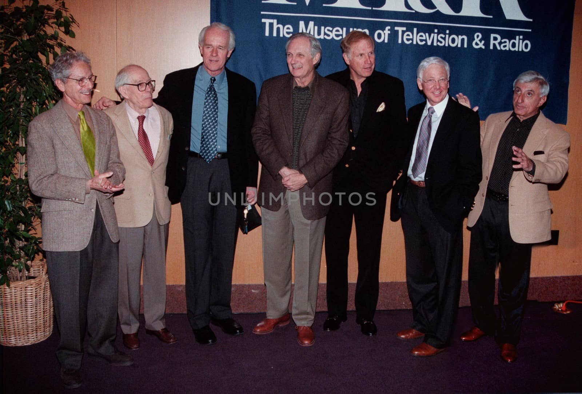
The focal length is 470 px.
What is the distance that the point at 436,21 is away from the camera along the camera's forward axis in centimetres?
410

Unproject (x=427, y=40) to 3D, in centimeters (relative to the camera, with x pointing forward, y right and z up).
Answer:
(411, 120, 137)

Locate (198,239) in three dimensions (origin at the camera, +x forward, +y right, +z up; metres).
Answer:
(3.46, -0.68, -0.31)

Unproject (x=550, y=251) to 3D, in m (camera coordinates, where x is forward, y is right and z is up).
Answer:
(4.59, 2.54, -0.53)

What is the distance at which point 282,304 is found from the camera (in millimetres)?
3703

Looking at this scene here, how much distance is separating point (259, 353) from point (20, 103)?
2404 millimetres

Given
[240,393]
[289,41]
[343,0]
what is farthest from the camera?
[343,0]

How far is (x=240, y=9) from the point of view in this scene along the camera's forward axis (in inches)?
150

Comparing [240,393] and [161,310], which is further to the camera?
[161,310]

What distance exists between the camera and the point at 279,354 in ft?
11.0

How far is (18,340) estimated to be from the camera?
333 cm

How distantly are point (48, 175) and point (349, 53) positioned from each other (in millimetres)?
2209

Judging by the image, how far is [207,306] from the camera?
11.7 ft

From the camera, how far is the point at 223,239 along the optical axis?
354cm

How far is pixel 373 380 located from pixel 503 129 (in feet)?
6.60

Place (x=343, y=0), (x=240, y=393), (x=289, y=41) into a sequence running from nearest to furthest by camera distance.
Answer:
(x=240, y=393)
(x=289, y=41)
(x=343, y=0)

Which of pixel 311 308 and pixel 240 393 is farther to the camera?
pixel 311 308

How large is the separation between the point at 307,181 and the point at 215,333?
142 cm

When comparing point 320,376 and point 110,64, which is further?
point 110,64

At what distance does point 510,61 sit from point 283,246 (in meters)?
2.70

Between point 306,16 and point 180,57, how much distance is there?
1103 mm

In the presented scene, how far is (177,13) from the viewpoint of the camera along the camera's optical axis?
3.83m

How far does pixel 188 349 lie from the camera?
3.38m
